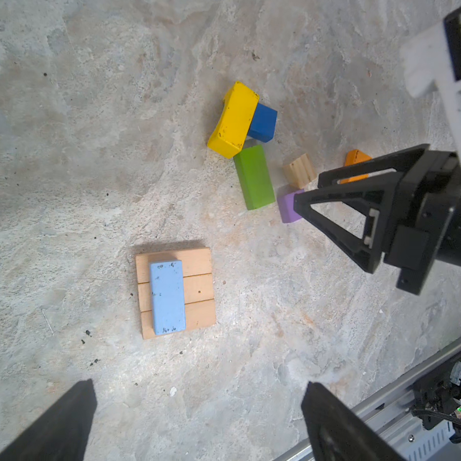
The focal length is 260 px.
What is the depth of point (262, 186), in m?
0.278
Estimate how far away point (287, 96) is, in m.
0.304
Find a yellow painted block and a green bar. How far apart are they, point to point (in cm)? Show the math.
Yellow painted block: pixel (226, 140), depth ≈ 24.8 cm
Green bar: pixel (249, 160), depth ≈ 27.2 cm
Offset across the image ≈ 2.9 cm
Depth offset = 27.2 - 24.8 = 2.4 cm
Total distance = sqrt(offset across the image^2 + depth offset^2) = sqrt(2.9^2 + 2.4^2) = 3.8 cm
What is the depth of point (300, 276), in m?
0.317
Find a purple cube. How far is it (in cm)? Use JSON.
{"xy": [286, 202], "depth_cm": 29.1}
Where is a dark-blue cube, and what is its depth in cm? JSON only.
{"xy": [265, 116], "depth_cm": 27.6}
